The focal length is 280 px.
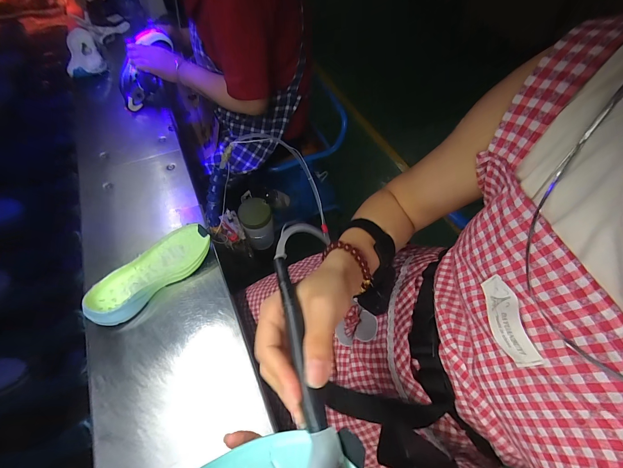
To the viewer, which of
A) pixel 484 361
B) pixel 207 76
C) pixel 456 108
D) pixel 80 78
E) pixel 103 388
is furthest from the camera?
pixel 456 108

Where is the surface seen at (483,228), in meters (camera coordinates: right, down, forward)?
(0.141, -0.005, 0.233)

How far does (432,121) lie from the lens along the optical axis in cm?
158.3

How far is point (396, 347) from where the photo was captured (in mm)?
344

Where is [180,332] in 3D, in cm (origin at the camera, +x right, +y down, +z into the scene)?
(-22.2, 16.8, 48.4)

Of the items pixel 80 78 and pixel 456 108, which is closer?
pixel 80 78

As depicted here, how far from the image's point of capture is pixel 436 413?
31.0cm

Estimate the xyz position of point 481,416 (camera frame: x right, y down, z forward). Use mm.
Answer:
(161, 173, 269)

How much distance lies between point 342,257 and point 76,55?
1.189m

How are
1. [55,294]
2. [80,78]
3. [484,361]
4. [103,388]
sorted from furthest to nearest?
[80,78]
[55,294]
[103,388]
[484,361]

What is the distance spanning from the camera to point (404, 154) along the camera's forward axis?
1733 millimetres

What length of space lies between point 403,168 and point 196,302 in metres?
1.499

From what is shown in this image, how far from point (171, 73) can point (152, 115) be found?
129 mm

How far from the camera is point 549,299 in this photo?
18.4 centimetres

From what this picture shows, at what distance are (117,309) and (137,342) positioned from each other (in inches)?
2.59

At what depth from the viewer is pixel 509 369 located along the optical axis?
0.211m

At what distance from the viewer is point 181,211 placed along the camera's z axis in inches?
24.71

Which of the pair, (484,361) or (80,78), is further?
(80,78)

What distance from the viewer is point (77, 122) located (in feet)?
2.998

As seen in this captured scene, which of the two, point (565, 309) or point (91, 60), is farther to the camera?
point (91, 60)

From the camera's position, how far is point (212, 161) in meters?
0.939

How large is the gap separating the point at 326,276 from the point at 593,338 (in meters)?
0.170

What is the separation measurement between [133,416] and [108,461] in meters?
0.056
